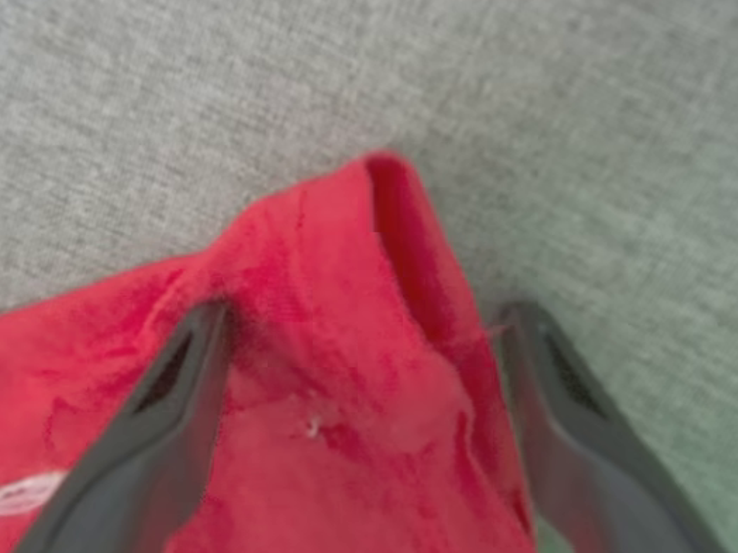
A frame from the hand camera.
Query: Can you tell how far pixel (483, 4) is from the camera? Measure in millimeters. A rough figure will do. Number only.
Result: 86
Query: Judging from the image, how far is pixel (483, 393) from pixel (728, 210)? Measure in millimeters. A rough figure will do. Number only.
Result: 38
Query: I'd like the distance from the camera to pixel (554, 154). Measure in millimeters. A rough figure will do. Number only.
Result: 87
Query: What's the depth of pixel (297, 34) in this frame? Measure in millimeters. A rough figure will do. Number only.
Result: 89
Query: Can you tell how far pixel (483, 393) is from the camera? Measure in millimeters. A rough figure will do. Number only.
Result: 94
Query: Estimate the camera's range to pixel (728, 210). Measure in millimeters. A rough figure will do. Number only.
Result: 86
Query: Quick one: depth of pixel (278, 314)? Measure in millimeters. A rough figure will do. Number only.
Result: 94
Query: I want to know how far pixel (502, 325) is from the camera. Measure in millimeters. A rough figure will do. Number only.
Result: 92
